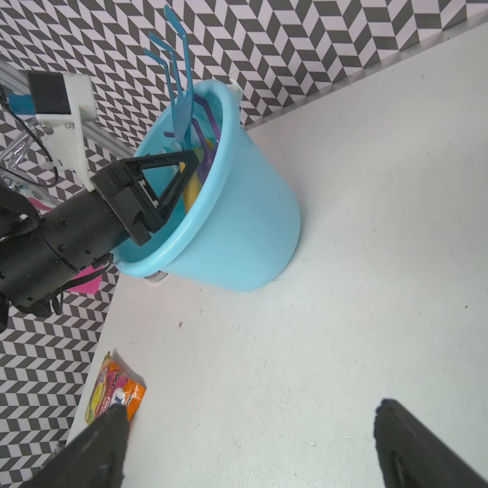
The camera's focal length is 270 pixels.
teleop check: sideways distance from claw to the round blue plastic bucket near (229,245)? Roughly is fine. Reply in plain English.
The side offset from the fingertips to the round blue plastic bucket near (229,245) works out to 9 millimetres left.

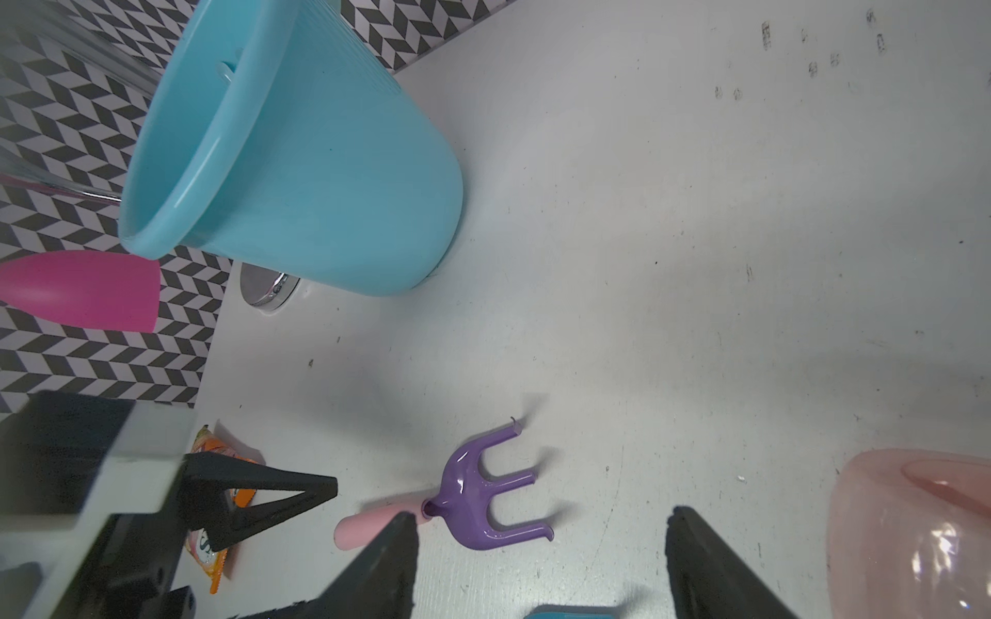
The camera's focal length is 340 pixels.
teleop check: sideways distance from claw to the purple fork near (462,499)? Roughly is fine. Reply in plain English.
The side offset from the fingertips to the purple fork near (462,499) works out to 47 millimetres left.

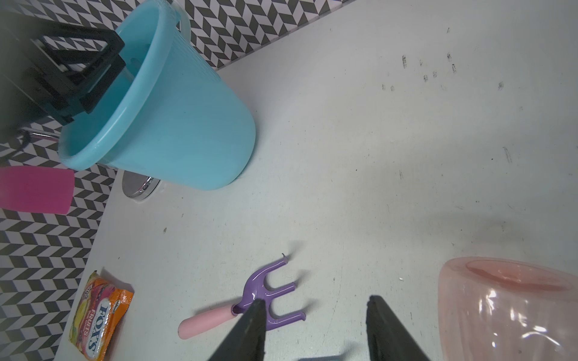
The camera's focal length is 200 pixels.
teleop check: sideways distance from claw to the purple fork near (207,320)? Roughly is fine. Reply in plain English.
The side offset from the fingertips to the purple fork near (207,320) works out to 139 millimetres left.

